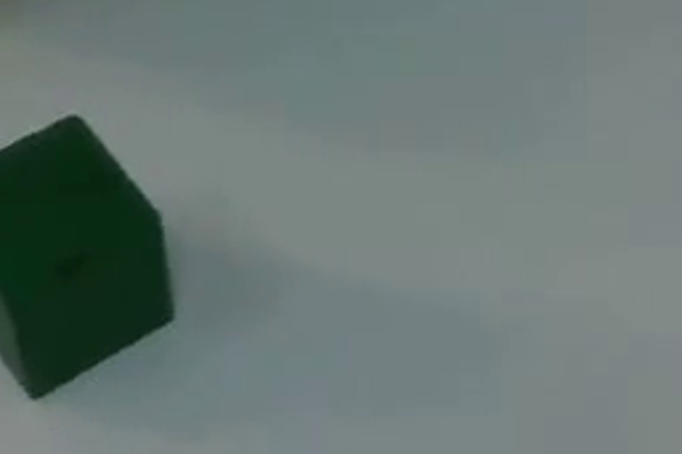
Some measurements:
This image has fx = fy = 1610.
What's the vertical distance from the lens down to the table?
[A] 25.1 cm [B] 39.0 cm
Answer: B
